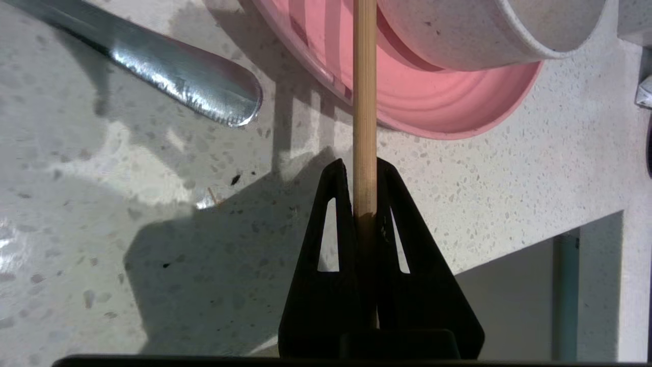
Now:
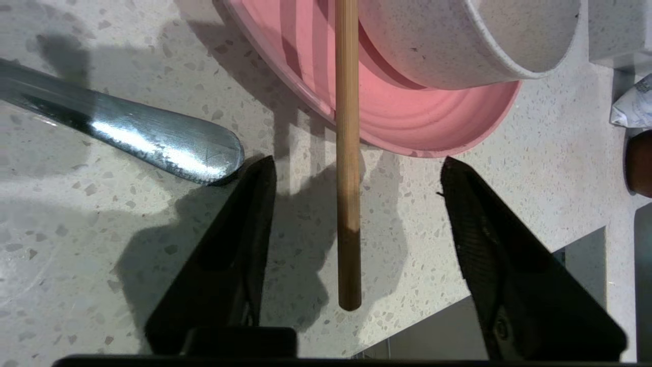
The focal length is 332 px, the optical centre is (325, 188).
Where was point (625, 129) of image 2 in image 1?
[650, 112]
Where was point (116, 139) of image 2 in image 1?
[138, 69]
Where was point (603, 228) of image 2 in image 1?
[621, 212]
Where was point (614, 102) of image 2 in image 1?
[641, 81]
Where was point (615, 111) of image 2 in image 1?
[641, 91]
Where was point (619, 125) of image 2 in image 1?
[645, 106]
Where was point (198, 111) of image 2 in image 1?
[219, 50]
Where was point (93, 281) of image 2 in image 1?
[114, 209]
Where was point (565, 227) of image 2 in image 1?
[581, 206]
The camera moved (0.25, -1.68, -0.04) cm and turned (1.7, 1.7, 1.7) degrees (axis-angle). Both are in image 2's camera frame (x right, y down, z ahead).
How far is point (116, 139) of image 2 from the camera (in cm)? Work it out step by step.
In image 1: (138, 69)
Lens distortion: small
Corrected for the turn = (138, 69) rotated by (-1.7, -1.7, -1.7) degrees = (123, 84)
Shift in y = 84 - 139 = -55 px
Pixels from centre = 84 - 188 = -104 px
Depth = (focal length * move down - pixels from centre * move ahead) / shift = (332 * (-1.68) - (-104) * (-0.04)) / (-55) = (-557.76 - 4.16) / (-55) = -561.92 / (-55) = 10.2 cm
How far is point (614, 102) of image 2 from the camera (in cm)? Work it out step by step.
In image 1: (641, 81)
Lens distortion: small
Corrected for the turn = (641, 81) rotated by (-1.7, -1.7, -1.7) degrees = (617, 86)
Shift in y = 86 - 102 = -16 px
Pixels from centre = 86 - 188 = -102 px
Depth = (focal length * move down - pixels from centre * move ahead) / shift = (332 * (-1.68) - (-102) * (-0.04)) / (-16) = (-557.76 - 4.08) / (-16) = -561.84 / (-16) = 35.1 cm
